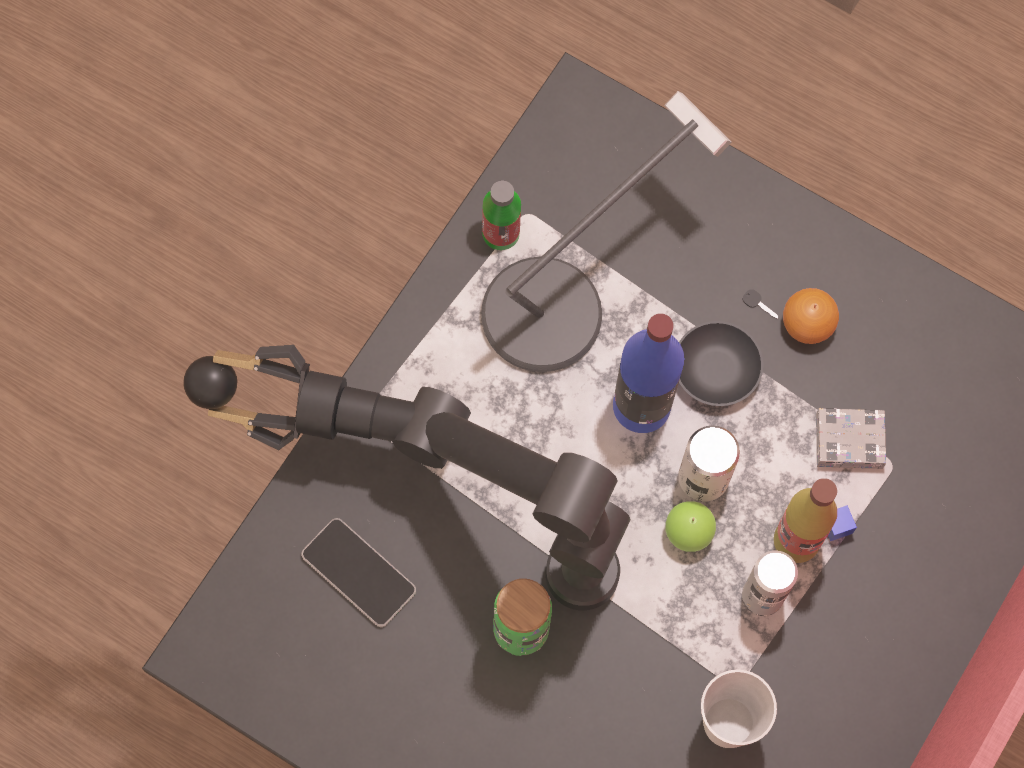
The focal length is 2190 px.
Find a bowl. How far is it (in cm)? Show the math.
Location: (720, 363)
Opposite edges: (720, 321), (720, 405)
Size in pixels = 405 - 321 = 84 px
Real size ≈ 11.2 cm
Distance from the camera = focal length * real size / size in pixels = 2190 * 11.2 / 84 = 292.0 cm
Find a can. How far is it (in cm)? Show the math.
Location: (708, 463)
Opposite edges: (684, 455), (733, 471)
Size in pixels = sqrt((733 - 684)^2 + (471 - 455)^2) = 52 px
Real size ≈ 6.4 cm
Distance from the camera = focal length * real size / size in pixels = 2190 * 6.4 / 52 = 269.5 cm
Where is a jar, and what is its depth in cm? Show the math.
Location: (522, 617)
Opposite edges: (494, 615), (550, 618)
Size in pixels = sqrt((550 - 494)^2 + (618 - 615)^2) = 56 px
Real size ≈ 6.7 cm
Distance from the camera = focal length * real size / size in pixels = 2190 * 6.7 / 56 = 262.0 cm
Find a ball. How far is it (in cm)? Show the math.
Location: (209, 383)
Opposite edges: (186, 371), (233, 395)
Size in pixels = sqrt((233 - 186)^2 + (395 - 371)^2) = 53 px
Real size ≈ 6.5 cm
Distance from the camera = focal length * real size / size in pixels = 2190 * 6.5 / 53 = 268.6 cm
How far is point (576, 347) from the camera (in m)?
2.850
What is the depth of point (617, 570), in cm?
273.9
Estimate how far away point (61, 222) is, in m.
3.811
